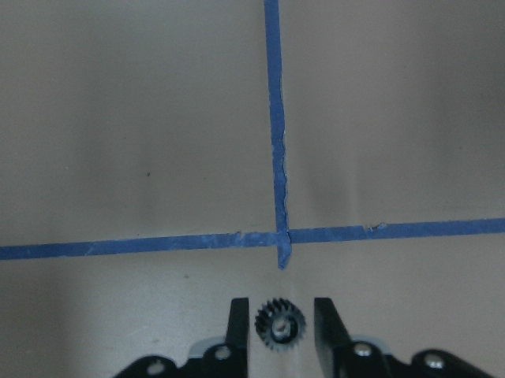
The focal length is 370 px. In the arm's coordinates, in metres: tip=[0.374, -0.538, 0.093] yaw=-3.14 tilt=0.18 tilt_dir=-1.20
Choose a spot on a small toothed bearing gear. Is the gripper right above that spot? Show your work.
Small toothed bearing gear: pixel (281, 324)
Going straight down, the gripper lands at: (281, 320)
Gap right in the image ≈ 0.000 m
Gap up in the image ≈ 0.000 m
Image right, in the arm's axes = (cos(yaw), sin(yaw)) = (cos(-3.14), sin(-3.14)) = (-1.000, -0.002)
Image up, in the arm's axes = (-sin(yaw), cos(yaw)) = (0.002, -1.000)
Move = gap right * image right + gap up * image up = 0.000 * (-1.000, -0.002) + 0.000 * (0.002, -1.000) = (0.000, 0.000) m
New position = tip + move = (0.374, -0.538) + (0.000, 0.000) = (0.374, -0.538) m
Distance to move = sqrt(0.000^2 + 0.000^2) = 0.000 m
Lined up (within 0.02 m)? 0.000 < 0.02, so yes
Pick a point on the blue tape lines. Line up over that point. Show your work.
Blue tape lines: pixel (273, 117)
Going straight down, the gripper lands at: (281, 320)
Gap right in the image ≈ -0.002 m
Gap up in the image ≈ 0.113 m
Image right, in the arm's axes = (cos(yaw), sin(yaw)) = (cos(-3.14), sin(-3.14)) = (-1.000, -0.002)
Image up, in the arm's axes = (-sin(yaw), cos(yaw)) = (0.002, -1.000)
Move = gap right * image right + gap up * image up = -0.002 * (-1.000, -0.002) + 0.113 * (0.002, -1.000) = (0.002, -0.113) m
New position = tip + move = (0.374, -0.538) + (0.002, -0.113) = (0.376, -0.651) m
Distance to move = sqrt(0.002^2 + (-0.113)^2) = 0.113 m
Lined up already (within 0.02 m)? 0.113 >= 0.02, so no
